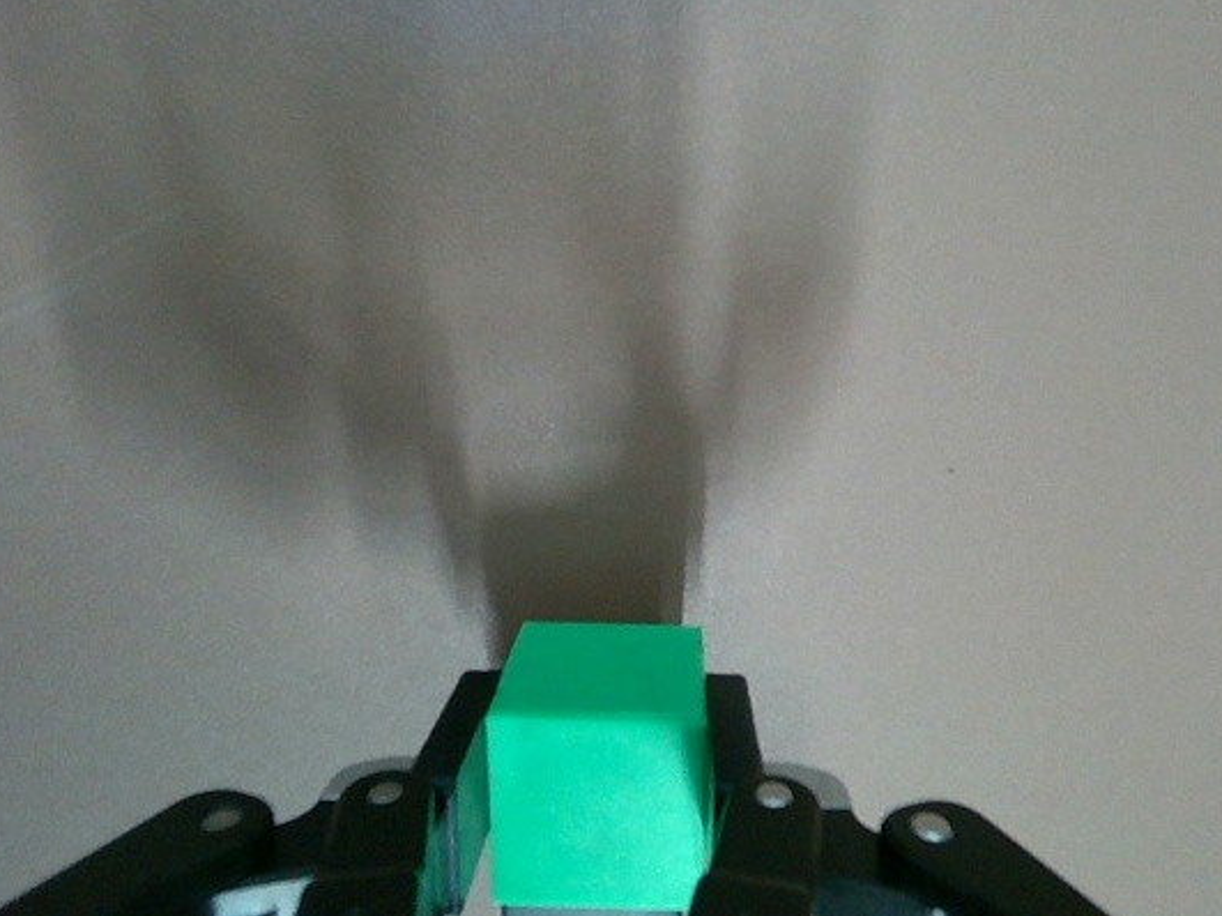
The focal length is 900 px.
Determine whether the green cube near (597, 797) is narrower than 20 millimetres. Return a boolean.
False
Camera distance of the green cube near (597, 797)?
128 millimetres.
